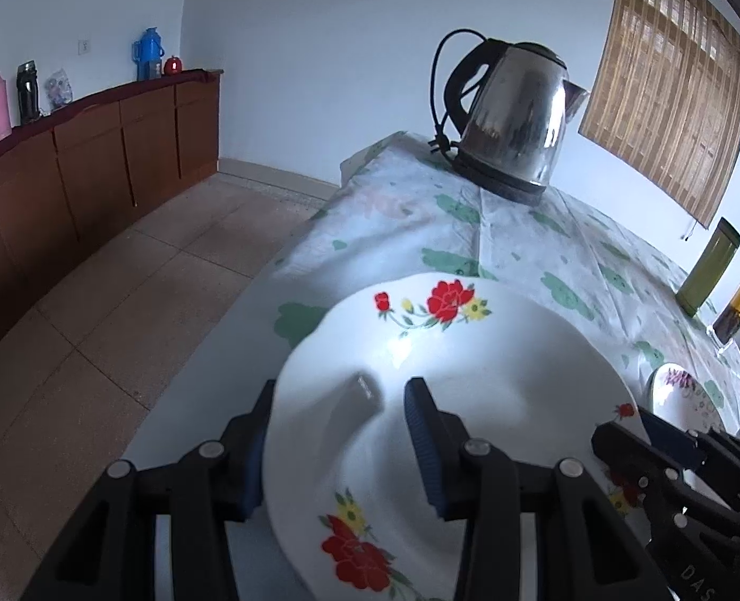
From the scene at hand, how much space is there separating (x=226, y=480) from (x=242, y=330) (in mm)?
112

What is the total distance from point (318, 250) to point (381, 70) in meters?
1.679

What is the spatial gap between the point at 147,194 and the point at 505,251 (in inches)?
76.46

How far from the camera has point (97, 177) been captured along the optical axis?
1.092 meters

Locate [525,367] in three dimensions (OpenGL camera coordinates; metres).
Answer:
(0.087, -0.037, -0.163)

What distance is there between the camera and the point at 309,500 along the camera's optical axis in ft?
0.269

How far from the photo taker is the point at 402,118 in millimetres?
1565

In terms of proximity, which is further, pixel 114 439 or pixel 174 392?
pixel 114 439

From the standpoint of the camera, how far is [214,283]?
1.274 m

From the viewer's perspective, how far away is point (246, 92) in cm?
166.4

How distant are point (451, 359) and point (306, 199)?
1.959 meters

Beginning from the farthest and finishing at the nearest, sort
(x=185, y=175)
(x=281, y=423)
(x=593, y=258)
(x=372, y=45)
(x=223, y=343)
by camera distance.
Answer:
(x=185, y=175) → (x=372, y=45) → (x=593, y=258) → (x=223, y=343) → (x=281, y=423)

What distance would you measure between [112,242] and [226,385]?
1.778 metres

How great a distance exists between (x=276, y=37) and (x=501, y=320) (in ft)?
6.816

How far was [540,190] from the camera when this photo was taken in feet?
1.439

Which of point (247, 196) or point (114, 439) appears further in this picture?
point (247, 196)

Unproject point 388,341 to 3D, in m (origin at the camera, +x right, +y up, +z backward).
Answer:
(0.008, -0.018, -0.144)

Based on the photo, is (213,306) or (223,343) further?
(213,306)

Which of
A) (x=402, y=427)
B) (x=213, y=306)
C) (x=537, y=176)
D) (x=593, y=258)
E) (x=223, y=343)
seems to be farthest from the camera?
(x=213, y=306)

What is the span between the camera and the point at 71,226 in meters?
1.034

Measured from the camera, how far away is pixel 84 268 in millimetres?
1132

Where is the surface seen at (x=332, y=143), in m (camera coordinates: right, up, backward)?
(-0.211, 0.942, -1.775)

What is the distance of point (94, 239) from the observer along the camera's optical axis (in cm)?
121.2
